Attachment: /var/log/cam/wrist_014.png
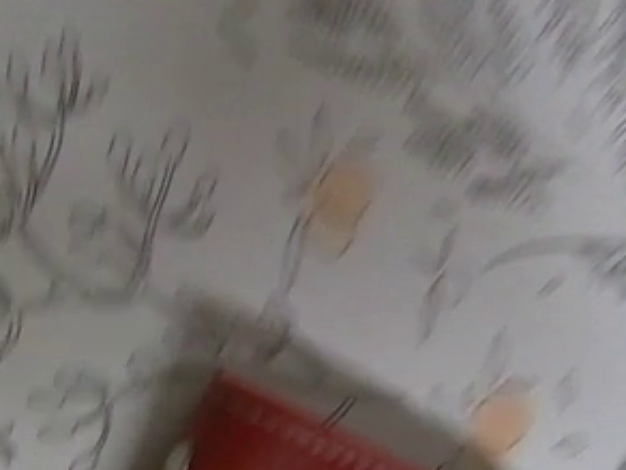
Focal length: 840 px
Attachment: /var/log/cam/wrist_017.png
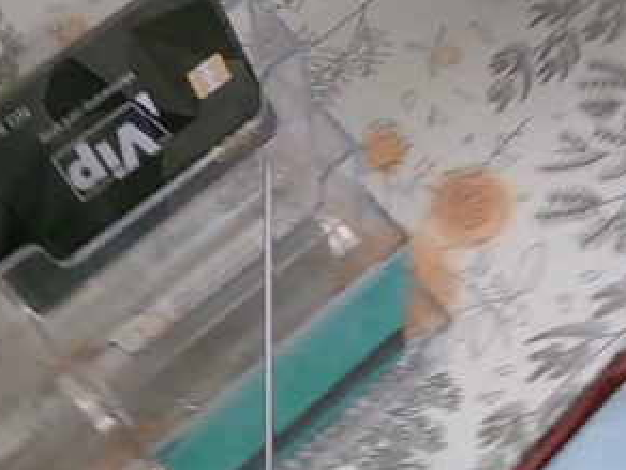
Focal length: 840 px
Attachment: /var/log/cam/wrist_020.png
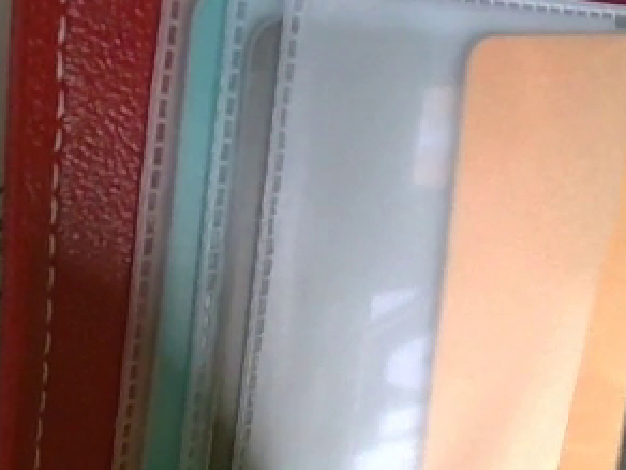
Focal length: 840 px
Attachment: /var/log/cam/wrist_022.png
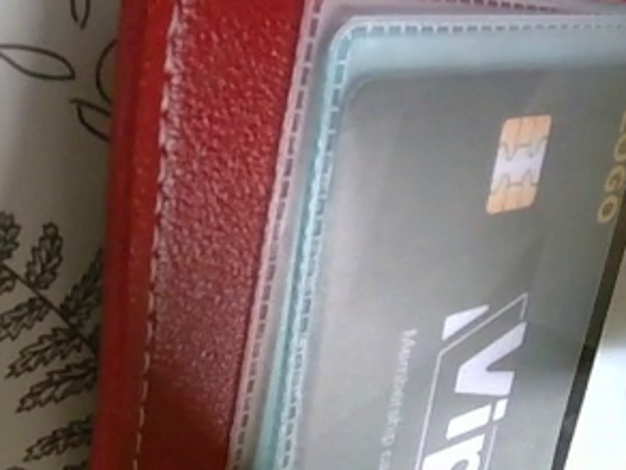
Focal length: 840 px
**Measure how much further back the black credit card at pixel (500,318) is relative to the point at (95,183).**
28 mm.

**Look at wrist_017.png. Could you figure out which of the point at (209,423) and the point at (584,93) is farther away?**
The point at (584,93).

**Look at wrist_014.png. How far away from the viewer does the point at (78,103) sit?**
133 mm.

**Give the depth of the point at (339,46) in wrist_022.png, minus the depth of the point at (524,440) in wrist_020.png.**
-39 mm.

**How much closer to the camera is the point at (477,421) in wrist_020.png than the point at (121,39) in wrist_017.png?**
100 mm.

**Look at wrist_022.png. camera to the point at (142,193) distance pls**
65 mm.

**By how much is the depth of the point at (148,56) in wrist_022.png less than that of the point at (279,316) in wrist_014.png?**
88 mm.

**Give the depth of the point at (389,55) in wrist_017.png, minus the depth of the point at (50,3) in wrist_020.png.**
267 mm.

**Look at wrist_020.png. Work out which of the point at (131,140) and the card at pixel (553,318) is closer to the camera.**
The point at (131,140).

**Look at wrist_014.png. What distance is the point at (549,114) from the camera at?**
172 mm.

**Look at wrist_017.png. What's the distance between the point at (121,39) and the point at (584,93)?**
197 mm.

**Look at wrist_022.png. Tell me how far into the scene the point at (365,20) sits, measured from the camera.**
74 mm.

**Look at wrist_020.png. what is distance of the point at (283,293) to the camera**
84 mm.

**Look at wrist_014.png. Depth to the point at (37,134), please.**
131 mm.

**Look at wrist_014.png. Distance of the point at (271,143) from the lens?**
147 mm.

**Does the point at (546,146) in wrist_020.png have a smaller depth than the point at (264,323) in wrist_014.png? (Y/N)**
Y.

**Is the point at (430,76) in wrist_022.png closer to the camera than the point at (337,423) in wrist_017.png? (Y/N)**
Y.

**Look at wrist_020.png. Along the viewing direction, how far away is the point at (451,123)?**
91 mm.

